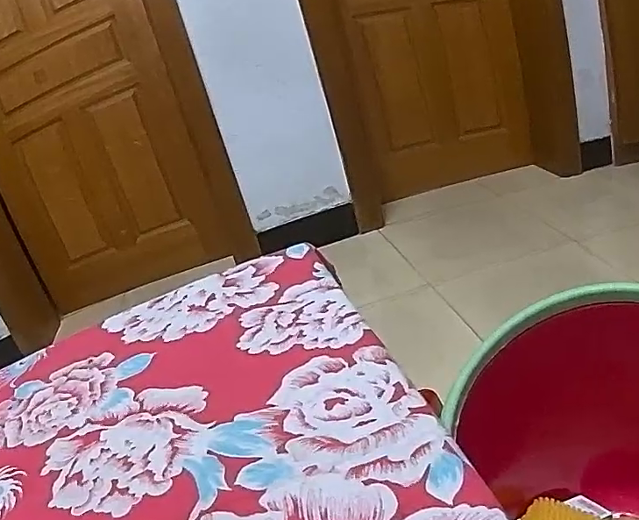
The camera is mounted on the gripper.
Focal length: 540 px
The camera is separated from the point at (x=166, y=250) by 203.8 cm.
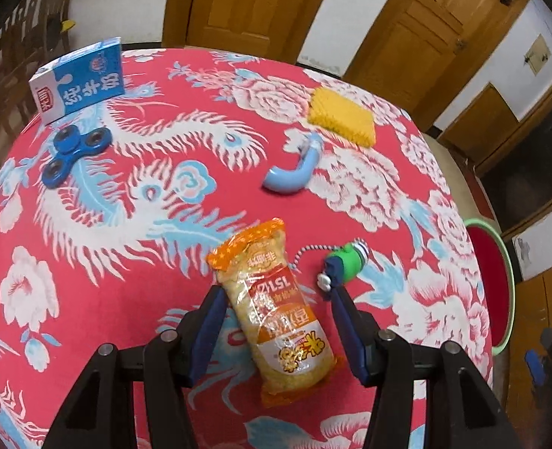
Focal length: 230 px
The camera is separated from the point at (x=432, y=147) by 163.2 cm.
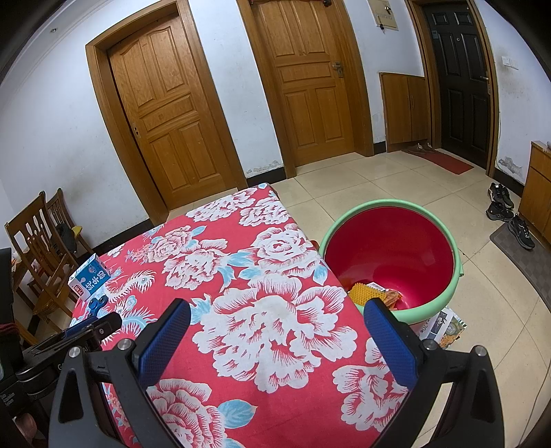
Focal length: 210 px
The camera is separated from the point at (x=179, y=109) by 147.3 cm.
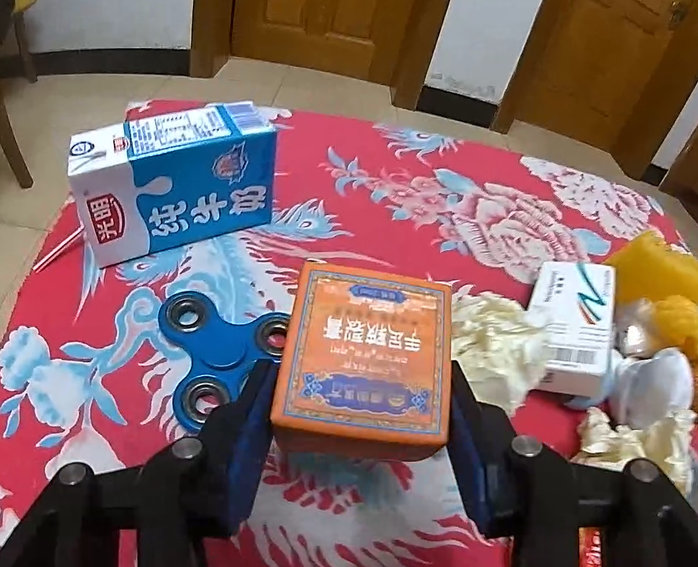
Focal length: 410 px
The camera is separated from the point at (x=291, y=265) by 22.2 cm.
